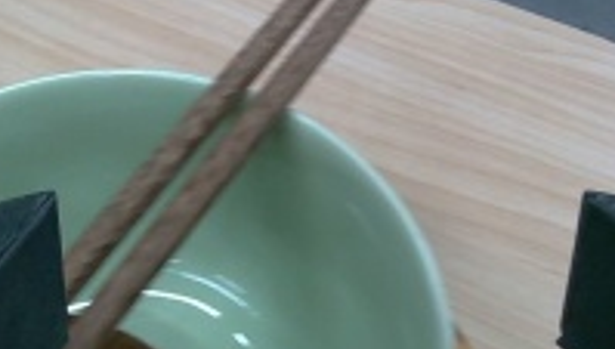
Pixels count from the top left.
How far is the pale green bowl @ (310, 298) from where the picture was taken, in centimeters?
around 15.9 centimeters
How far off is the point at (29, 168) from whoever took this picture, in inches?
around 6.0 inches
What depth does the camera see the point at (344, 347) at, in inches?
around 5.8 inches
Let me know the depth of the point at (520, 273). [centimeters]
around 21.7 centimeters
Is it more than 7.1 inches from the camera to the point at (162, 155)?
no
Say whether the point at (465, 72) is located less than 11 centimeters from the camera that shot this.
no
